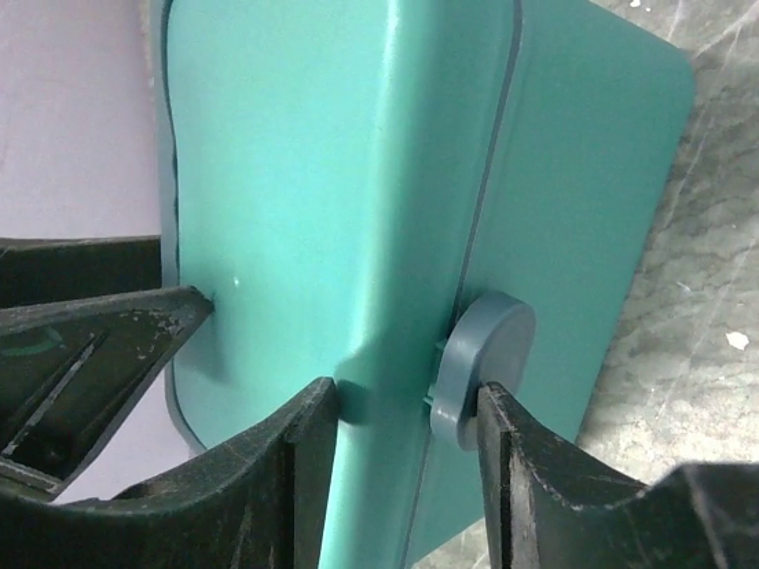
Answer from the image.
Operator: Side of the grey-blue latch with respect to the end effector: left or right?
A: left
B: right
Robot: B
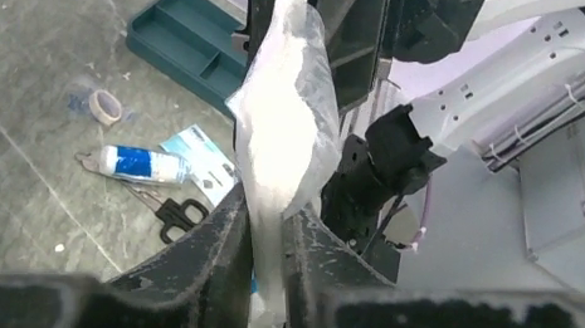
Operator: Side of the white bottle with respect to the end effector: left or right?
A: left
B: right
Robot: A
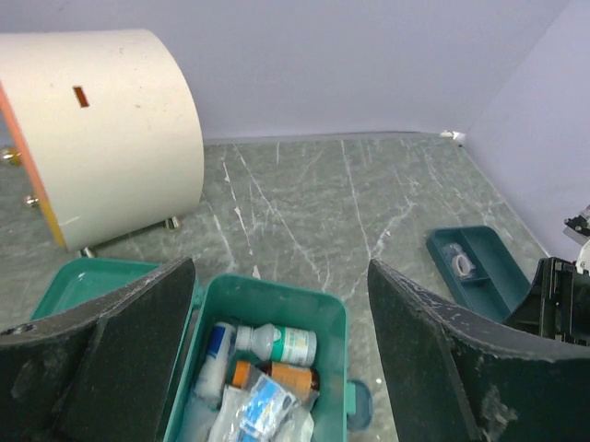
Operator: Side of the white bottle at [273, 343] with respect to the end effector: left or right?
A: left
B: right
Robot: A
